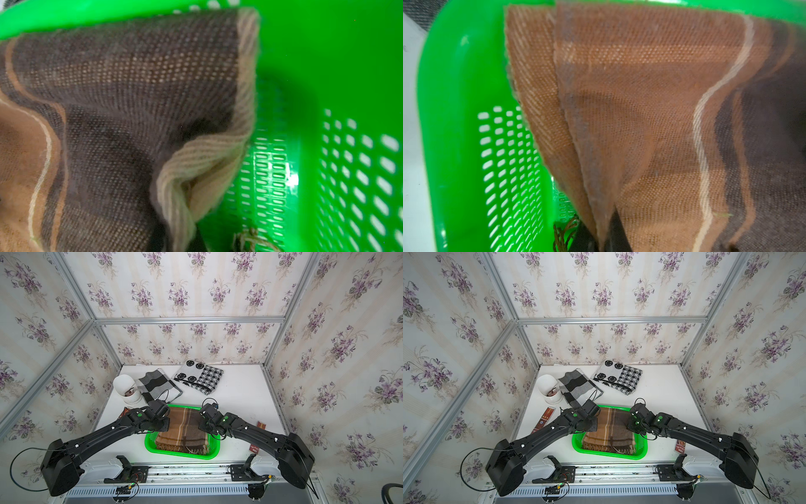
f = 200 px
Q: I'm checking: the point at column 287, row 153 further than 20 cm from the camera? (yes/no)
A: no
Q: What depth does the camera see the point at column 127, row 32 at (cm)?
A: 7.4 cm
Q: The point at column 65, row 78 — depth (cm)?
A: 7.9 cm
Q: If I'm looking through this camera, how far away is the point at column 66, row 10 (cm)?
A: 7.6 cm
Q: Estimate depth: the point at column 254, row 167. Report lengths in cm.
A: 16.8 cm
